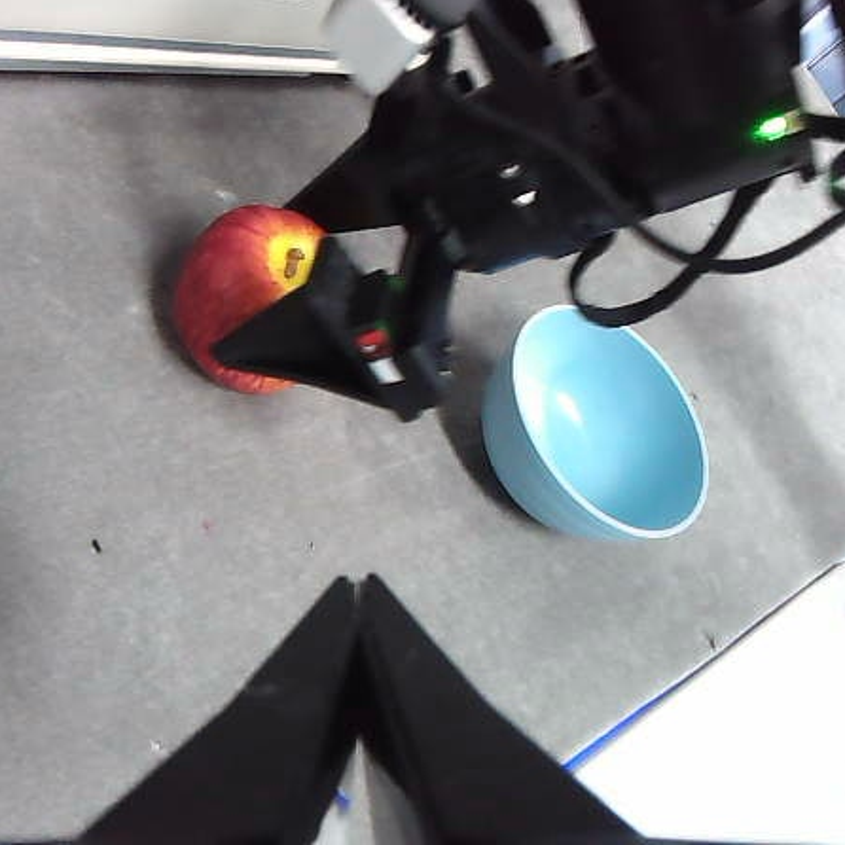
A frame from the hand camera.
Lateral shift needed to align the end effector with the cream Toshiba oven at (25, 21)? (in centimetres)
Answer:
left by 13.8 centimetres
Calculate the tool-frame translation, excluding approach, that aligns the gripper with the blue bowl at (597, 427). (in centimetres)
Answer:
right by 12.9 centimetres, down by 11.1 centimetres
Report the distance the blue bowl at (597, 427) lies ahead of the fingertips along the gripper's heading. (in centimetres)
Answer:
32.7 centimetres
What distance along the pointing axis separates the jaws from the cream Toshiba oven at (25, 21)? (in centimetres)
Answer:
28.0 centimetres
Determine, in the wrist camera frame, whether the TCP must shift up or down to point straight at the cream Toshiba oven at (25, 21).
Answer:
up
